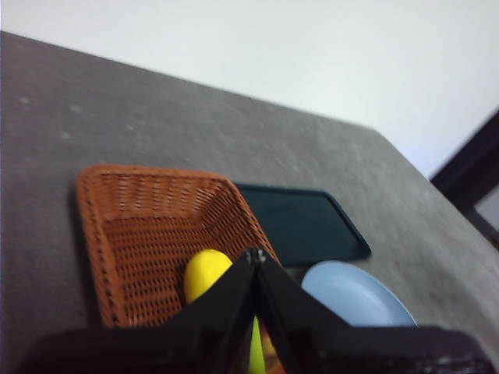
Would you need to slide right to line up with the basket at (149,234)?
nope
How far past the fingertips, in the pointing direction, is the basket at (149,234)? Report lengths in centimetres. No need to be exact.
25 centimetres
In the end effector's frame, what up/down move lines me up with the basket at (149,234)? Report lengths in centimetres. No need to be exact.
down by 12 centimetres
